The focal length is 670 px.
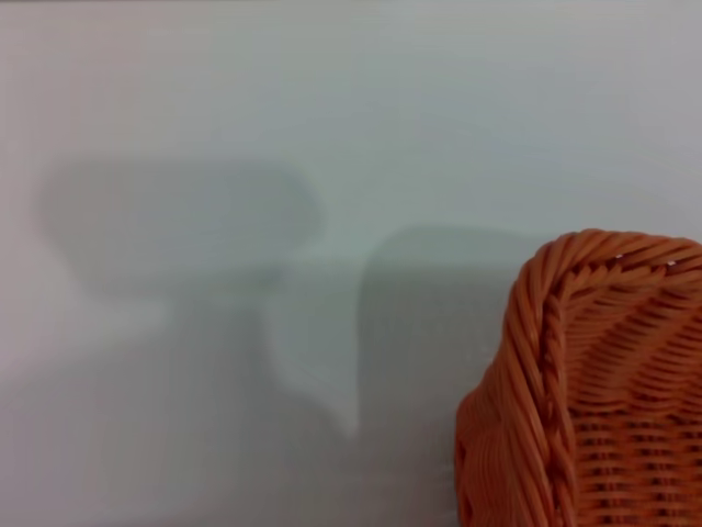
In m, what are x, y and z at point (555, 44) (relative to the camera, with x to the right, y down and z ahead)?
(0.107, -0.113, 0.342)

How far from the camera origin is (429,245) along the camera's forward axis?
11.35 inches

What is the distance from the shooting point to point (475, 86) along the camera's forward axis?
32.3cm

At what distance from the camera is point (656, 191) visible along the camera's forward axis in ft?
1.047

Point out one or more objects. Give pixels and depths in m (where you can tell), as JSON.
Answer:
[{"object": "basket", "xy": [598, 384]}, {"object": "smooth counter", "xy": [330, 110], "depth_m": 0.303}]

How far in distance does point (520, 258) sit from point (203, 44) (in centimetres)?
17.1

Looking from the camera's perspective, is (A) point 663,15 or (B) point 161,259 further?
(A) point 663,15

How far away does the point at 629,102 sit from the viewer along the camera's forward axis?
337 millimetres

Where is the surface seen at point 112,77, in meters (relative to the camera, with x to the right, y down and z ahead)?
(-0.100, -0.082, 0.291)

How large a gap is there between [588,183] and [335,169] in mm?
120

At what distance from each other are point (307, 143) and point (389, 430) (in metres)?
0.128

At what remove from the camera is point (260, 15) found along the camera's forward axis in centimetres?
31.4

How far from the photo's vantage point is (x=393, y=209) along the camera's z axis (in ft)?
0.956

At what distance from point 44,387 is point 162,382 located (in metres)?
0.041

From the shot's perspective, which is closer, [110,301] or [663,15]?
[110,301]

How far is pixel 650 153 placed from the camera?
0.328m

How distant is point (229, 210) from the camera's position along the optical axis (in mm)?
277
